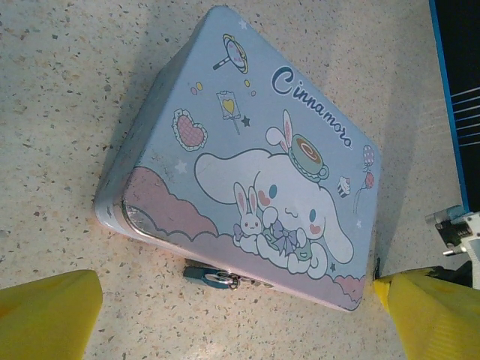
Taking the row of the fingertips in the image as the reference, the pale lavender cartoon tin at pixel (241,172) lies above it.
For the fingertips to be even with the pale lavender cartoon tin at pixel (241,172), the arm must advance 0.067 meters.
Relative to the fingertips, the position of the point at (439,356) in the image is lower.
